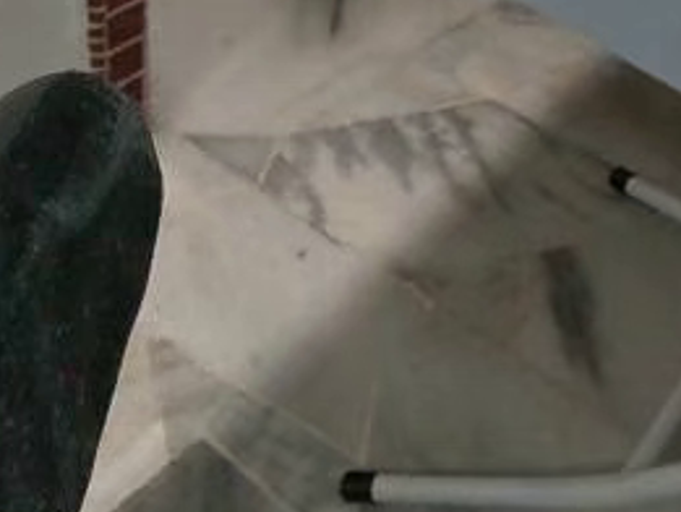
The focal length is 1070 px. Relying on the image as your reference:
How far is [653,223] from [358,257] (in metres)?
0.331

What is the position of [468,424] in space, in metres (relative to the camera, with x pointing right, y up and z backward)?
(0.116, -0.150, -0.988)

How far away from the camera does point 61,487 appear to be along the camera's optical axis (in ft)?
0.265

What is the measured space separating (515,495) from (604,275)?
12.13 inches

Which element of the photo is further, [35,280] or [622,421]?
[622,421]

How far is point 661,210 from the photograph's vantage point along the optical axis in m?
1.142

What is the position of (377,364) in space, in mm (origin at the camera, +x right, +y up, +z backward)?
(34, -98, -1014)

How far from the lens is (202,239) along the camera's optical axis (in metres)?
1.078

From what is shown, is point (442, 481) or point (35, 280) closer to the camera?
point (35, 280)

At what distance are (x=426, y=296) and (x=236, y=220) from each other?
0.682 feet

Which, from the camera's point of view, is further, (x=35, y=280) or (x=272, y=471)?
(x=272, y=471)

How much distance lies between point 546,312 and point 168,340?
0.367 m

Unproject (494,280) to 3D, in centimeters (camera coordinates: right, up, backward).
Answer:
(15.5, -2.4, -108.0)

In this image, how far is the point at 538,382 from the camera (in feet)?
3.336

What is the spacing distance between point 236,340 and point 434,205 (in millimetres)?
262

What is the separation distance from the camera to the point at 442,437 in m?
0.980

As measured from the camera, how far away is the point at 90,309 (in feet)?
0.275

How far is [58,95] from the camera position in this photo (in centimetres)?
9.3

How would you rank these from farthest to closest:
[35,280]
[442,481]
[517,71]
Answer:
[517,71] > [442,481] > [35,280]

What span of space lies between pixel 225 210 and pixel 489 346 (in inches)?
11.78

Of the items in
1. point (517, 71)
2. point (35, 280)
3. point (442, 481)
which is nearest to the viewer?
point (35, 280)

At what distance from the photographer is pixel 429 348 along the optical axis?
102.9 centimetres

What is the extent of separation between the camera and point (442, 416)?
99.1cm
